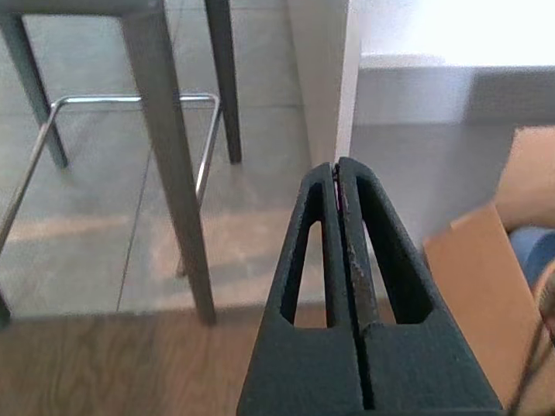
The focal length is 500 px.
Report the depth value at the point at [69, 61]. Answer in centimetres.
141.8 centimetres
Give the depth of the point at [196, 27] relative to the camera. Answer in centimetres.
156.4 centimetres
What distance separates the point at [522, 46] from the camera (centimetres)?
55.1 centimetres
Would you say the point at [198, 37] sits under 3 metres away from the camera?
yes
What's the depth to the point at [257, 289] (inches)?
34.1 inches
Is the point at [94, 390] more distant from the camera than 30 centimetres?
yes
